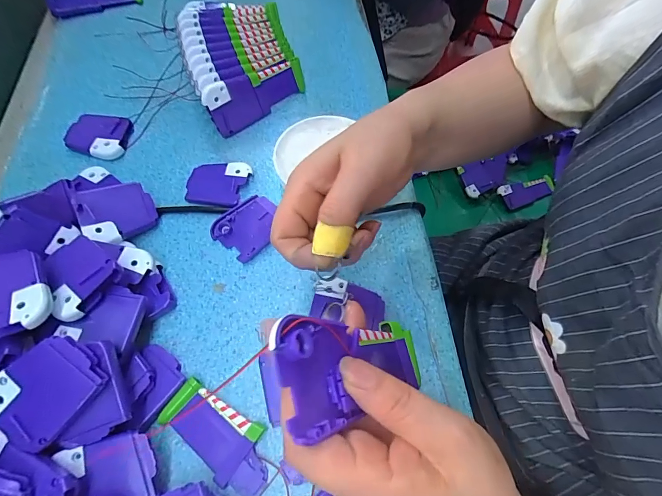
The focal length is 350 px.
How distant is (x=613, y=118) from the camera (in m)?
0.24

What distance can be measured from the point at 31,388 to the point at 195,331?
107mm

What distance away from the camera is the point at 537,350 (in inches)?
11.48

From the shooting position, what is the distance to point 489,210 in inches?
27.47

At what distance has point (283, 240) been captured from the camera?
0.700ft

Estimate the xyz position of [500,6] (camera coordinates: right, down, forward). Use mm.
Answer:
(567, -807, 1179)

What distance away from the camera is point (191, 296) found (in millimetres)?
308

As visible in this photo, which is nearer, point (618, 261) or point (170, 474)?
point (618, 261)

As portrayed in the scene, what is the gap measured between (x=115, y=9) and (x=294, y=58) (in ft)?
0.95

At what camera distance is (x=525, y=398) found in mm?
295

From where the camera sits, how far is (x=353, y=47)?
46.8 centimetres

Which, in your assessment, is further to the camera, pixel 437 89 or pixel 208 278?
pixel 208 278

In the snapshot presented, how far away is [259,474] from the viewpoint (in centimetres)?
24.4

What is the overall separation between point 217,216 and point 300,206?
161 mm

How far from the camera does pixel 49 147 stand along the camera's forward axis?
37.3 cm

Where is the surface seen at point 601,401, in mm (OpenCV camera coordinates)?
(155, 88, 202)

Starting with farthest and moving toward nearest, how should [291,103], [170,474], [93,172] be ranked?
[291,103] > [93,172] > [170,474]

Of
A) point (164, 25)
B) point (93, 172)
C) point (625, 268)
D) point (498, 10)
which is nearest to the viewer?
point (625, 268)

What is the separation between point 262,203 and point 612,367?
285 millimetres

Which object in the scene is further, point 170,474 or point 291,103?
point 291,103

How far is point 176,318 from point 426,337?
0.21 meters

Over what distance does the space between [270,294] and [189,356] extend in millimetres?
82

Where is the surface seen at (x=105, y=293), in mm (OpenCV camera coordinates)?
(-169, 34, 264)
